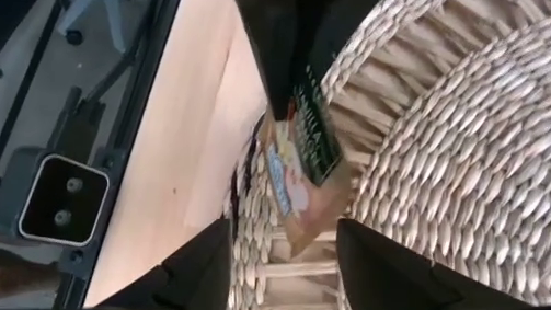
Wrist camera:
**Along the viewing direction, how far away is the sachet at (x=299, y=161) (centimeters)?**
13.5

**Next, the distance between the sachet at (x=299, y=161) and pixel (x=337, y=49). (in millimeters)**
42

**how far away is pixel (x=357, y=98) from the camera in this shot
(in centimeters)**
17.5

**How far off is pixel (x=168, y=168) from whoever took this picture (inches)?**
8.2

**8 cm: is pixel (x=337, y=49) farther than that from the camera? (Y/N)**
Y.

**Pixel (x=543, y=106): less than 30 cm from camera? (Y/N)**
Y.

